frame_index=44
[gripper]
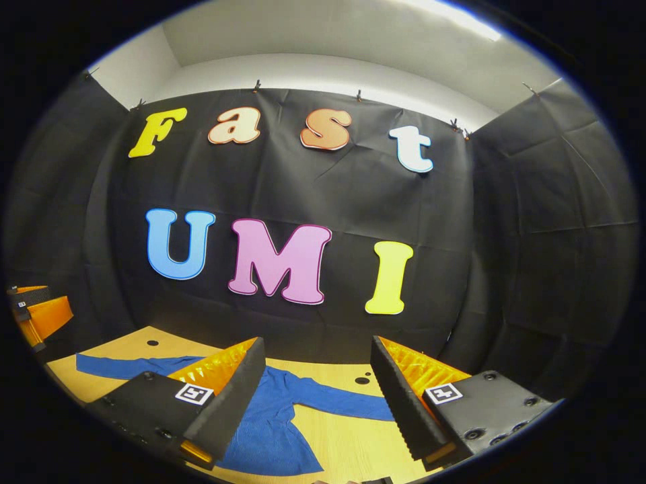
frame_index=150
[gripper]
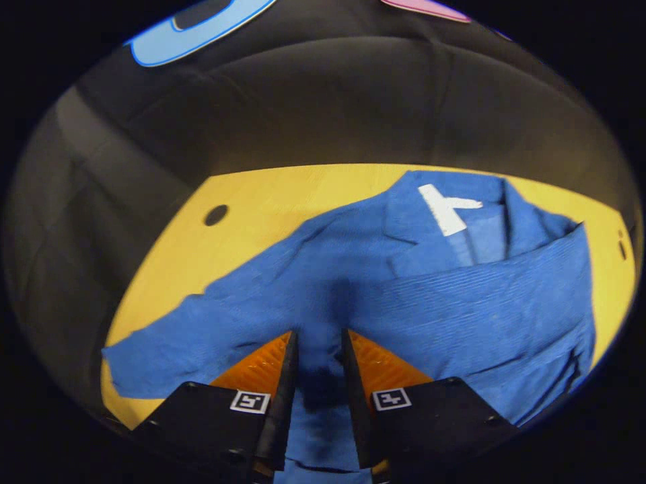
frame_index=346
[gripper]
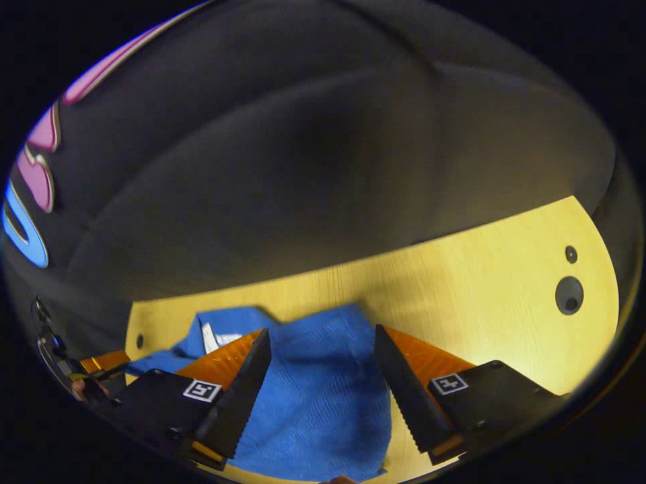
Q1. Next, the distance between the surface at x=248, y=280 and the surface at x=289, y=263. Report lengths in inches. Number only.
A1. 3.6

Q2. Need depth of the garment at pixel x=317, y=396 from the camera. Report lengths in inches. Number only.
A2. 6.9

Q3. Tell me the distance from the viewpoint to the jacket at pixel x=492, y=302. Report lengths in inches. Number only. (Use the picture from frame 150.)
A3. 6.6

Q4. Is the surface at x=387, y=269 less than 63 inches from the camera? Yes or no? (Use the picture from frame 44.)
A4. Yes.

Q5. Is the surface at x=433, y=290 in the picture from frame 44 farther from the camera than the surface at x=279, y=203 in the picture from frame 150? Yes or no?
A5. Yes.

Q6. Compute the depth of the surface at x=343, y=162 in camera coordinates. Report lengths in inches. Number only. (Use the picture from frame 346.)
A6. 5.6

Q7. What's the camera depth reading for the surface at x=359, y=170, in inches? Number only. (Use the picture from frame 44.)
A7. 31.8

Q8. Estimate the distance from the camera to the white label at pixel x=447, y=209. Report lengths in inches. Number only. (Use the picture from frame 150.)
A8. 10.7

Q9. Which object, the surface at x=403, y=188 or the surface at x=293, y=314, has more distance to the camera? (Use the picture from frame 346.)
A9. surface at x=293, y=314

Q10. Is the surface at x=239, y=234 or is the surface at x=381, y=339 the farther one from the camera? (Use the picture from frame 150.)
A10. surface at x=239, y=234

